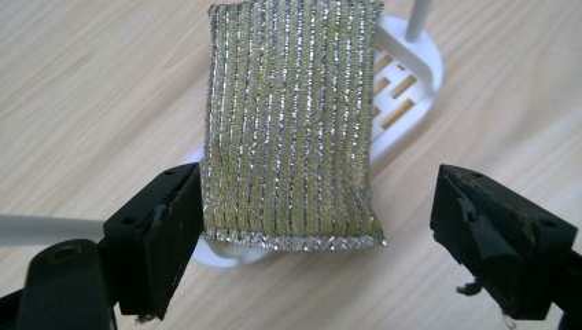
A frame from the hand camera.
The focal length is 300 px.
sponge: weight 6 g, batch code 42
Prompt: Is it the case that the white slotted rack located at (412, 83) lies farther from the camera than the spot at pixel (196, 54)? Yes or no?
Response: No

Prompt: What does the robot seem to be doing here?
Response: It seems to be picking up or placing a sponge at a white rack.

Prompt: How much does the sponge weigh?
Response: 6 g

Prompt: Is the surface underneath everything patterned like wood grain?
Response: Yes, it has wood grain.

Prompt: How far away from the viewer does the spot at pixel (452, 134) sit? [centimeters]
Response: 16.7 cm

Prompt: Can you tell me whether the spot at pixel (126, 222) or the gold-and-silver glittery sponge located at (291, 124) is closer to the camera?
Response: The spot at pixel (126, 222)

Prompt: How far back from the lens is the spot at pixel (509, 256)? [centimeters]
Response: 6.7 cm

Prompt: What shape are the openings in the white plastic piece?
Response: Elongated slots

